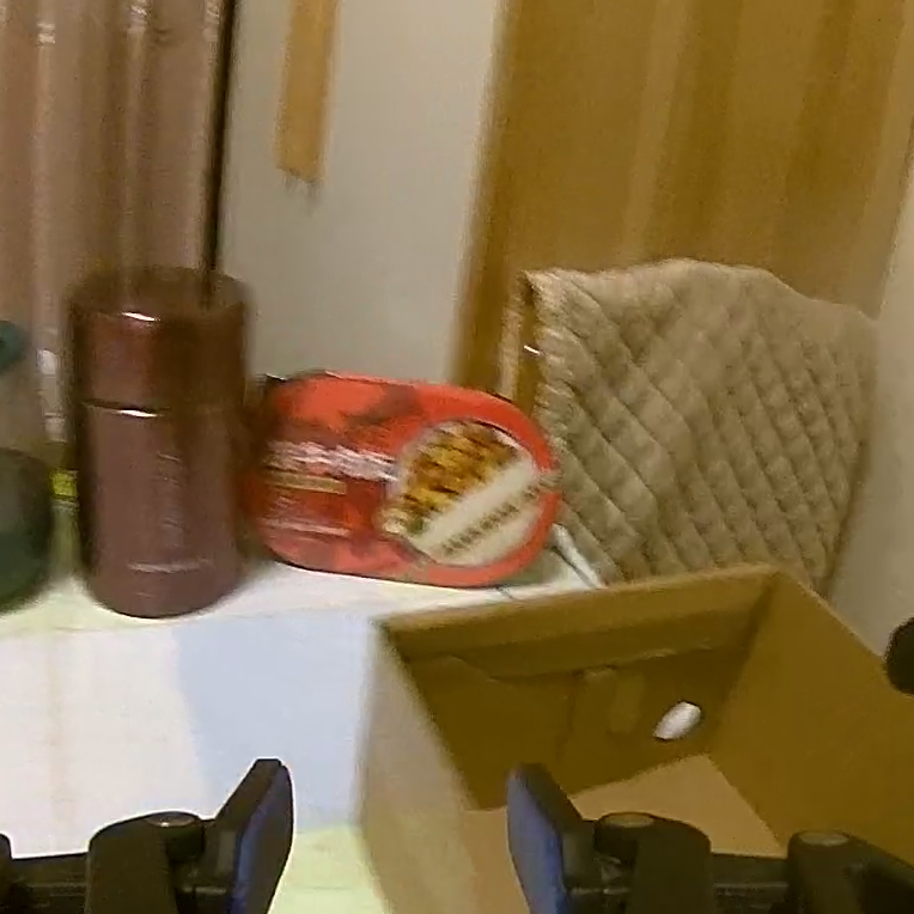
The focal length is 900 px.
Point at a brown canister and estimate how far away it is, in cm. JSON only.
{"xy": [159, 341], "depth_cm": 46.1}
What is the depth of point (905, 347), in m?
0.82
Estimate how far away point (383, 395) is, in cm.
56.2
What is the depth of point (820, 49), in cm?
64.6
